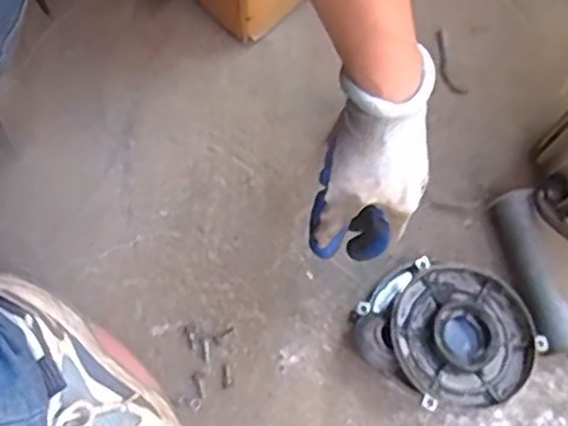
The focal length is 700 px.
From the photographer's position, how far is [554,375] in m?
0.648

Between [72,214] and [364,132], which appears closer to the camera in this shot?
[364,132]

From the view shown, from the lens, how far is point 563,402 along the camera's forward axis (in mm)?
642

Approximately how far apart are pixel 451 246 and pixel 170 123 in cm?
30.1

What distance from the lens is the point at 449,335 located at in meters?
0.631

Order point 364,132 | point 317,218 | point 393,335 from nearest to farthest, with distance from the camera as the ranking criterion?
point 364,132 → point 317,218 → point 393,335

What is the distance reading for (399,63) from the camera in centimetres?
44.0

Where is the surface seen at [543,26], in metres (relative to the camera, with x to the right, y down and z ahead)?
(0.284, -0.206, 0.807)

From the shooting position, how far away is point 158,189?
2.216 ft

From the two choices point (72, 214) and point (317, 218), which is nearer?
point (317, 218)

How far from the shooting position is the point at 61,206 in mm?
654

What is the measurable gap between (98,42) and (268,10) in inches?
7.31

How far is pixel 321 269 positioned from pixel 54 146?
29.0 centimetres

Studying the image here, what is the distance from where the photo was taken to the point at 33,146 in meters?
0.672

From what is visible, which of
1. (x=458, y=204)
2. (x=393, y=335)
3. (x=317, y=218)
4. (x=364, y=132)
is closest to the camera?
(x=364, y=132)

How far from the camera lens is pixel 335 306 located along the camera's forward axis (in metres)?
0.650

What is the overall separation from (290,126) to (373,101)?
0.908 feet

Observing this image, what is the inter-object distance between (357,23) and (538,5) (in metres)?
0.475

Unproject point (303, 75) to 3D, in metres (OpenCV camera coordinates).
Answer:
(0.020, -0.146, 0.747)

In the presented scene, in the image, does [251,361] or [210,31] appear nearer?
[251,361]

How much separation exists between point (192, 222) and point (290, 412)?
0.199 m

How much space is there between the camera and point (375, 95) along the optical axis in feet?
1.451

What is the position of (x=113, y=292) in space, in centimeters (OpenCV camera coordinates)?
(-15.8, 7.4, 63.3)
